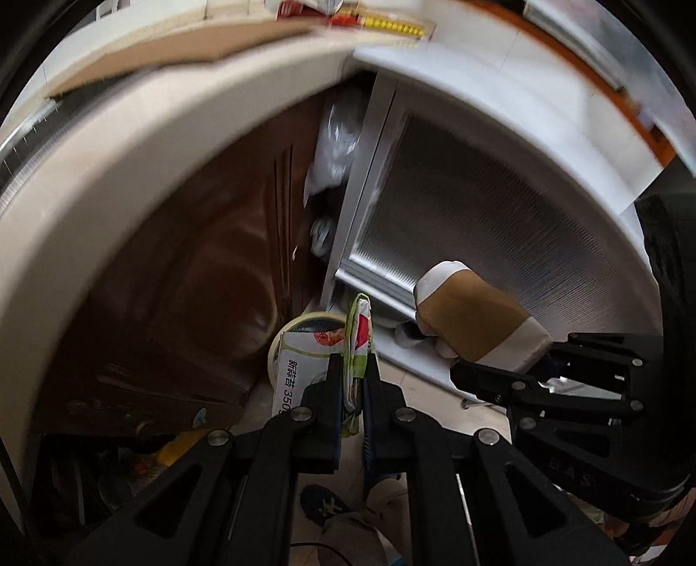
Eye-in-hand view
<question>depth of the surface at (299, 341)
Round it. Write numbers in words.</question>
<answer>fourteen centimetres</answer>
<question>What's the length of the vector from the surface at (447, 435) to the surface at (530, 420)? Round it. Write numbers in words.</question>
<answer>four centimetres</answer>
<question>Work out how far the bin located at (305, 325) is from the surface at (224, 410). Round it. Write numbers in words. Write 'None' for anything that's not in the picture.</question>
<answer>twenty-seven centimetres</answer>
